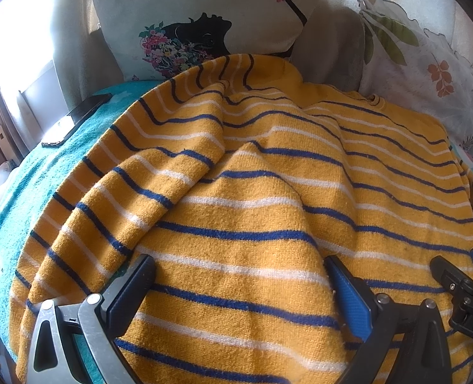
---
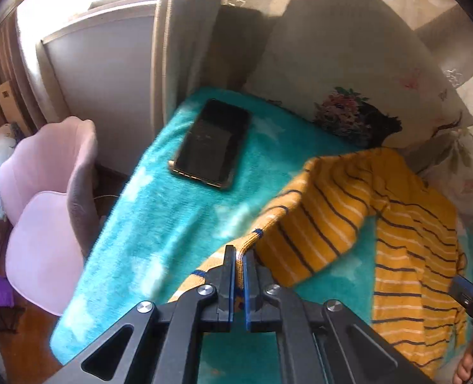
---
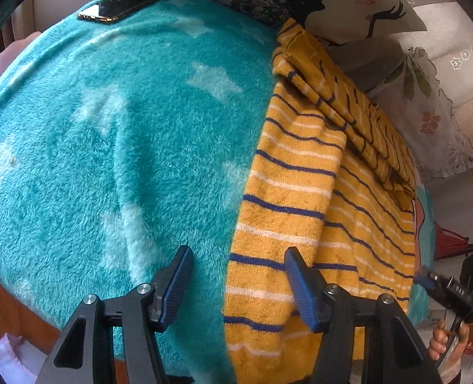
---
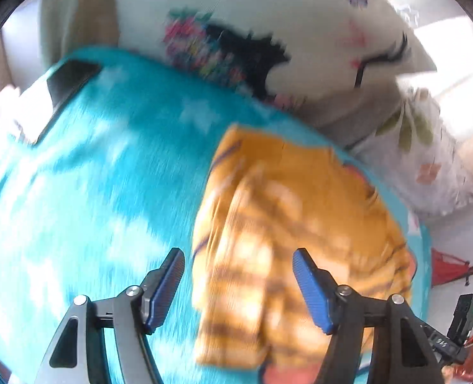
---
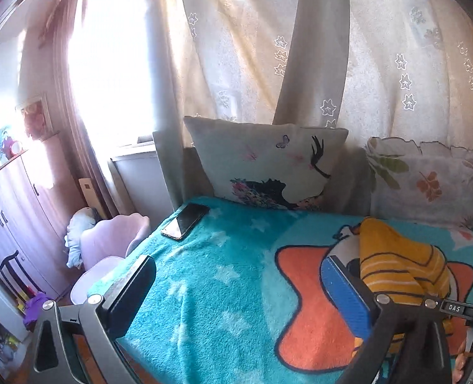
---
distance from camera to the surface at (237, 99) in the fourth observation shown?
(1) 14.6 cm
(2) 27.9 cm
2
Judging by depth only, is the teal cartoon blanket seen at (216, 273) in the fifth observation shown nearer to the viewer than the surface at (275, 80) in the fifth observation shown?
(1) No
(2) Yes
2
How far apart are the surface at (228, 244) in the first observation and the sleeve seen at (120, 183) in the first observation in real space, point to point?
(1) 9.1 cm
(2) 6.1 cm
1
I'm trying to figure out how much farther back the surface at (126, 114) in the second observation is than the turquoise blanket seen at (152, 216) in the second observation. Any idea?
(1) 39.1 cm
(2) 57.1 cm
1
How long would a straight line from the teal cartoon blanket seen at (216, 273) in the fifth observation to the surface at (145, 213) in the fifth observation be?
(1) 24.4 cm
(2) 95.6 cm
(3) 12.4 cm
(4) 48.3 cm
2
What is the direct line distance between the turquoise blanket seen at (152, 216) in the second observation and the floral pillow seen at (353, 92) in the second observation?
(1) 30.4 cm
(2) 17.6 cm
1
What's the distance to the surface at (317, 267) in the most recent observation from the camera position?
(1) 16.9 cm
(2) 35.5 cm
2
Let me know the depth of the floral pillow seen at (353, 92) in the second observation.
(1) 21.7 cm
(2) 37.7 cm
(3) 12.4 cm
1
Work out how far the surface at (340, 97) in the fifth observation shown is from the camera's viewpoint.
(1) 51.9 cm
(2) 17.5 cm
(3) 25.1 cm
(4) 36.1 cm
4
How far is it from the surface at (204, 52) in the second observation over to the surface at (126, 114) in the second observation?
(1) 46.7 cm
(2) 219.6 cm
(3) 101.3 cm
1
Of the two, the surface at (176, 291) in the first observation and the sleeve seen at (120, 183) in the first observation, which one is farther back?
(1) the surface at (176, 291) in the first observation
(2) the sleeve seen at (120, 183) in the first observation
2
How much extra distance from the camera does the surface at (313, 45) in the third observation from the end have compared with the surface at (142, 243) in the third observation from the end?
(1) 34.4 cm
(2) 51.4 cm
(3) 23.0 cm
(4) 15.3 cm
4
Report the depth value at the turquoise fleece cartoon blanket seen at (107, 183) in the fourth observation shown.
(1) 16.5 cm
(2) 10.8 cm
1
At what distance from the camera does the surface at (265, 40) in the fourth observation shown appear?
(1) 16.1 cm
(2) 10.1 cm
1
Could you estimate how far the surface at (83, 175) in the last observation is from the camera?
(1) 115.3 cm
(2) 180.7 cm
1
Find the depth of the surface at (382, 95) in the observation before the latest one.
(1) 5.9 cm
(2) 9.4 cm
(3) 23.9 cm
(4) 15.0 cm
3
